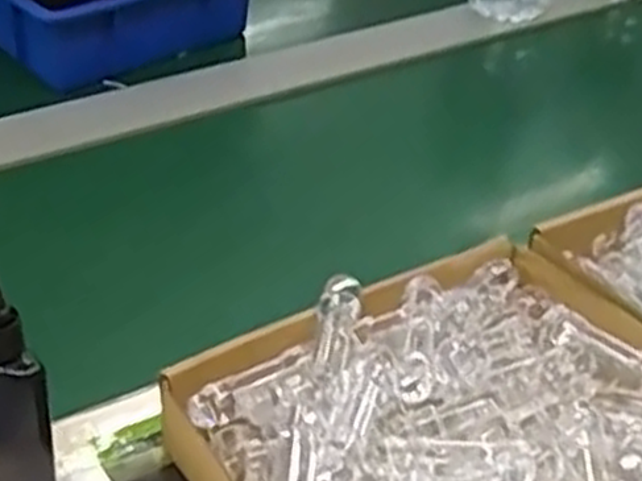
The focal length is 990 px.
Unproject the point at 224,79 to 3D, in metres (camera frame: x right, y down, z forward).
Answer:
(-0.095, -0.158, 0.967)

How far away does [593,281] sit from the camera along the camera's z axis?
26.13 inches

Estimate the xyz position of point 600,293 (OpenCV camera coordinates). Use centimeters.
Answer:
(17.2, 3.2, 65.6)

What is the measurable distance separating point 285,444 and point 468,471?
9.1cm

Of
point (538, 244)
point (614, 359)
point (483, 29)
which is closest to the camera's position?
point (614, 359)

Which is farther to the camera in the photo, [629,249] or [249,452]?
[629,249]

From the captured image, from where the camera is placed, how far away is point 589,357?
2.012 feet

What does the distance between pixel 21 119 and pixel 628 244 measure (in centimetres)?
52.6

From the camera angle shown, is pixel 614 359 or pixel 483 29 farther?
pixel 483 29

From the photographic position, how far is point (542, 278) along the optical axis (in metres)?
0.669

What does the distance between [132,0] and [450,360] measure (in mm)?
524

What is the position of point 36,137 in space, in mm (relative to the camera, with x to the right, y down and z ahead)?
(-258, -93, 872)

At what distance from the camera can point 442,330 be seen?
585mm

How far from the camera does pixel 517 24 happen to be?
1.115m

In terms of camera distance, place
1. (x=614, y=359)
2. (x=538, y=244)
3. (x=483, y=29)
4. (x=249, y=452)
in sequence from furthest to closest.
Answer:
(x=483, y=29), (x=538, y=244), (x=614, y=359), (x=249, y=452)

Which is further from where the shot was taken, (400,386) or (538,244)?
(538,244)

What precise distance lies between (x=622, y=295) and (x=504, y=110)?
51.7 centimetres

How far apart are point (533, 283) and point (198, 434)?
24.7cm

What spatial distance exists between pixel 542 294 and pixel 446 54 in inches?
18.46

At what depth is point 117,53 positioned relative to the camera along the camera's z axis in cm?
96.7

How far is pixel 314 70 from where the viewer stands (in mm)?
989

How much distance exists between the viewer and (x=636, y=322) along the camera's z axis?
634 mm

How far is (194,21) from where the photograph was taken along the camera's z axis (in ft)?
3.276
